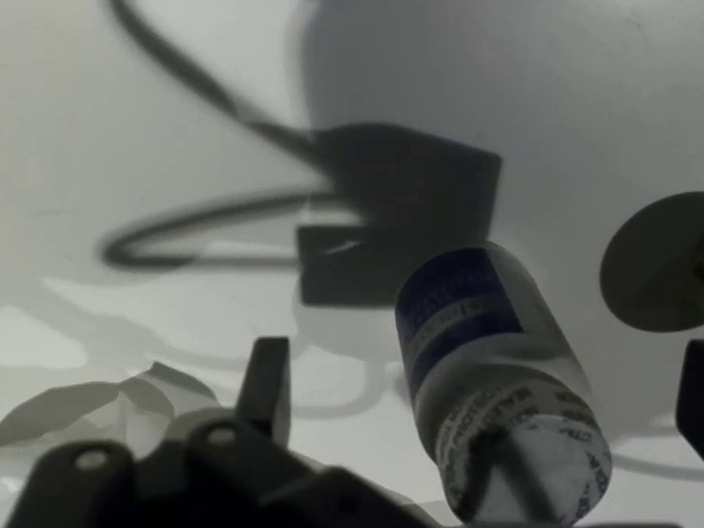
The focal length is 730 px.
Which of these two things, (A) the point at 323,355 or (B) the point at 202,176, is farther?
(A) the point at 323,355

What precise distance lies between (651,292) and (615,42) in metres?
0.088

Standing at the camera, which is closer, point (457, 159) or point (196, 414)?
point (457, 159)

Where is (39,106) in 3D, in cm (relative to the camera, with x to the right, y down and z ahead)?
(-9.0, -4.5, 20.9)

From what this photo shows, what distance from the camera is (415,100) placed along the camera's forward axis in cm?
21.4

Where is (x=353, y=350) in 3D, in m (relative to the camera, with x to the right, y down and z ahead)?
(0.000, 0.030, 0.255)

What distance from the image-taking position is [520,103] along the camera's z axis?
0.707 ft

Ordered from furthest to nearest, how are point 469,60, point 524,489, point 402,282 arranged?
point 402,282, point 469,60, point 524,489

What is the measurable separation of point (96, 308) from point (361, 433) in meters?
0.105

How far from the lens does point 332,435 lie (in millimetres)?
273

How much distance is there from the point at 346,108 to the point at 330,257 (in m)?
0.049

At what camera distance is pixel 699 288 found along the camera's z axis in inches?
9.21

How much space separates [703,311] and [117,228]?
0.187 meters

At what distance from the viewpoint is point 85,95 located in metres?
0.209

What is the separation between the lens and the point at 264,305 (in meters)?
0.245

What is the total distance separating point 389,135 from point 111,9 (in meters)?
0.085

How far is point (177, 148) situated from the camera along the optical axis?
0.713 feet

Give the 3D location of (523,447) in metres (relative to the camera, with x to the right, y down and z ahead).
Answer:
(0.039, 0.041, 0.164)

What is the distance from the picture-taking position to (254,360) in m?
0.142

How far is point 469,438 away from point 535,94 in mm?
105

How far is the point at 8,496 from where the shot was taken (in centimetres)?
23.2

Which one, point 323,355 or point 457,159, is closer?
point 457,159

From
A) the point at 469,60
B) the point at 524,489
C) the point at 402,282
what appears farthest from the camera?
the point at 402,282
